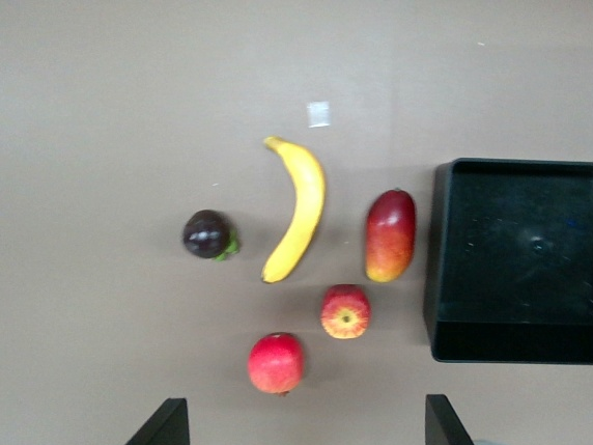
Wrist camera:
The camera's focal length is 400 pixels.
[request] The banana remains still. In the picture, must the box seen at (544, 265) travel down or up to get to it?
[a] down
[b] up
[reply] b
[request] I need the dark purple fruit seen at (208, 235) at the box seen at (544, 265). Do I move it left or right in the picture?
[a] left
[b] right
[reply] b
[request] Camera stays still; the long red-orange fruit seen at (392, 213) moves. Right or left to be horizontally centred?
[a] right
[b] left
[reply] b
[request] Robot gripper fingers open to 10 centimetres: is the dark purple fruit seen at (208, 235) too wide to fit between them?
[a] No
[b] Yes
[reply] a
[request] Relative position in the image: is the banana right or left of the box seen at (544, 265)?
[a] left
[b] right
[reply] a
